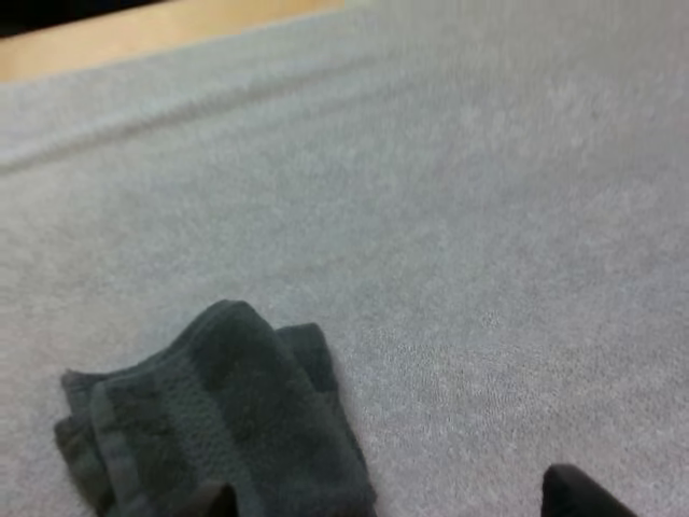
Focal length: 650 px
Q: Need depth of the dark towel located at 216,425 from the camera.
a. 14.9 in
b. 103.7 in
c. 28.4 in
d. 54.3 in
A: a. 14.9 in
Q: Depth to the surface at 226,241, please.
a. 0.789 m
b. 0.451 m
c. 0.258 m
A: b. 0.451 m
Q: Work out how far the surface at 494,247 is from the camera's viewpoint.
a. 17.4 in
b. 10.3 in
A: a. 17.4 in
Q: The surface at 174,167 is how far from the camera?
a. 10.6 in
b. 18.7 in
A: b. 18.7 in
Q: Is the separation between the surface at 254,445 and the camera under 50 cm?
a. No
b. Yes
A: b. Yes
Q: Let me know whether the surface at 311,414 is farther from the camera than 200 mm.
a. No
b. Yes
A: b. Yes
